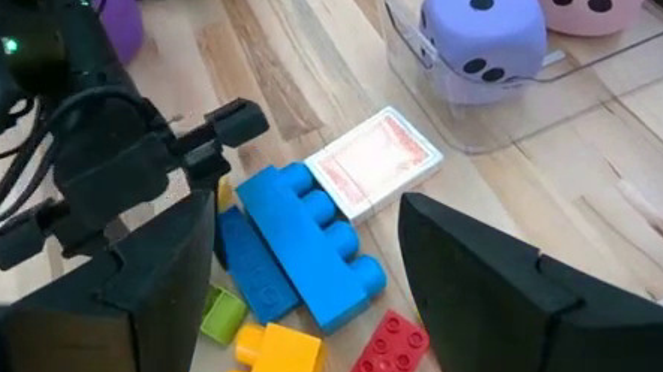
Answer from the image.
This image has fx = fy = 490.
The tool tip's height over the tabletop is 10 in.
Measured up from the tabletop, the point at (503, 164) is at 0 in.
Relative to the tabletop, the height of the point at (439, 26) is 3 in.
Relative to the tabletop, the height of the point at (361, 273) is 1 in.
